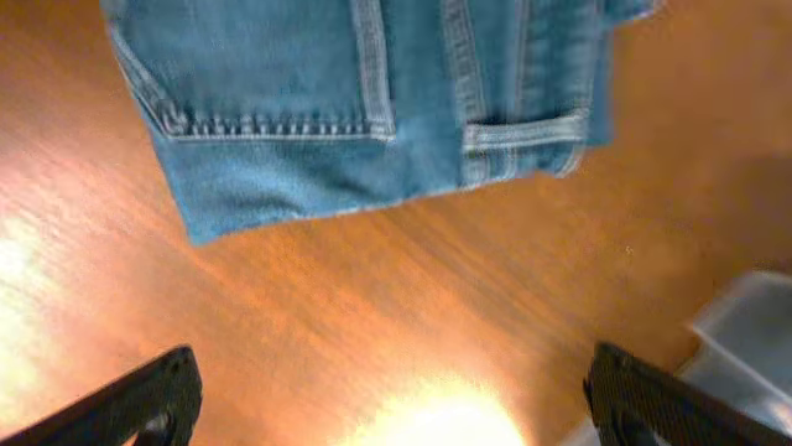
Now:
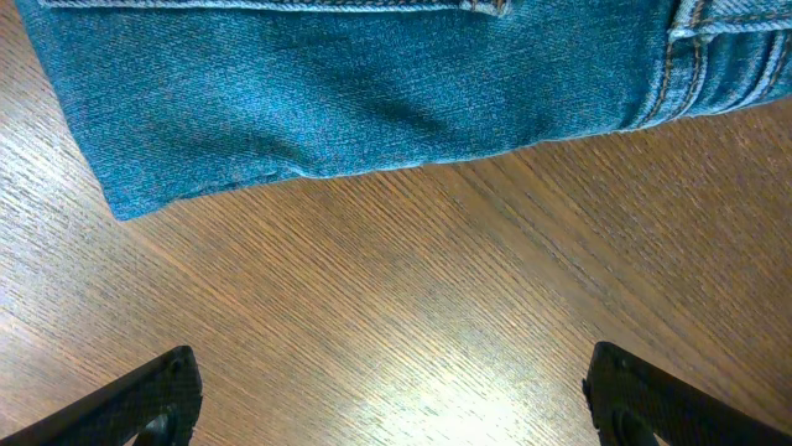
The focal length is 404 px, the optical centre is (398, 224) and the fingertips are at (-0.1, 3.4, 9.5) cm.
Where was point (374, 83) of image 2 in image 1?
[332, 171]
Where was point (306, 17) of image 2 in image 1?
[298, 142]
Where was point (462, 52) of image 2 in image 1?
[373, 156]
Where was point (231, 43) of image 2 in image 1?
[262, 155]
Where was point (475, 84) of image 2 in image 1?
[381, 170]
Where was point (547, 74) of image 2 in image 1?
[415, 165]
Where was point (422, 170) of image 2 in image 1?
[364, 214]
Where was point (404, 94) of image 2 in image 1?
[347, 176]
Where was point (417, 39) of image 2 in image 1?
[352, 150]
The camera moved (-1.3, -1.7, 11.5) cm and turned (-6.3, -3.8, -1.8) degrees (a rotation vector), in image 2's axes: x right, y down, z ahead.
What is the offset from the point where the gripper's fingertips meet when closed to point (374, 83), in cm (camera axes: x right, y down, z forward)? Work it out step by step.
Match in image 1: (332, 171)
Lens distortion: small
With the camera's turn undone = (332, 171) rotated by (6.3, 3.8, 1.8) degrees = (361, 124)
Parallax in y = 124 - 83 = 41 px
Pixels from centre = 124 - 224 = -100 px
Depth = (focal length × move down - pixels from centre × move ahead) / parallax = (404 × (-1.7) - (-100) × 11.5) / 41 = (-686.8 - (-1150)) / 41 = 463.2 / 41 = 11.3 cm
Right of the camera = (x - centre x) × depth / focal length = (374 - 398) × 11.3 / 404 = -0.7 cm
Down from the camera = (y - centre y) × depth / focal length = (83 - 224) × 11.3 / 404 = -3.9 cm
Offset = (right, down, depth) - fingertips = (-0.7, -3.9, 11.3) - (-0.1, 3.4, 9.5) = (-0.6, -7.3, 1.8) cm
If I closed now, would that point be between the fingertips? no
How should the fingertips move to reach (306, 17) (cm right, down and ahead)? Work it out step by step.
Match in image 1: (298, 142)
Lens distortion: small
With the camera's turn undone = (298, 142) rotated by (6.3, 3.8, 1.8) degrees = (327, 93)
Parallax in y = 93 - 17 = 76 px
Pixels from centre = 93 - 224 = -131 px
Depth = (focal length × move down - pixels from centre × move ahead) / parallax = (404 × (-1.7) - (-131) × 11.5) / 76 = (-686.8 - (-1506.5)) / 76 = 819.7 / 76 = 10.8 cm
Right of the camera = (x - centre x) × depth / focal length = (306 - 398) × 10.8 / 404 = -2.5 cm
Down from the camera = (y - centre y) × depth / focal length = (17 - 224) × 10.8 / 404 = -5.5 cm
Offset = (right, down, depth) - fingertips = (-2.5, -5.5, 10.8) - (-0.1, 3.4, 9.5) = (-2.4, -8.9, 1.3) cm
If I closed now, would that point be between the fingertips? no
